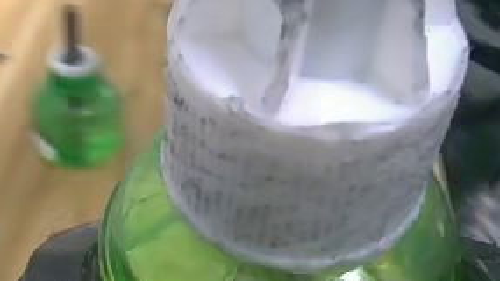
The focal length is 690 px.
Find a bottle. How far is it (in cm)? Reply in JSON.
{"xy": [78, 129], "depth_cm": 32.0}
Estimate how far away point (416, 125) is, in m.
0.055
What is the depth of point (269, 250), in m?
0.061
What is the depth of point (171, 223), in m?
0.067
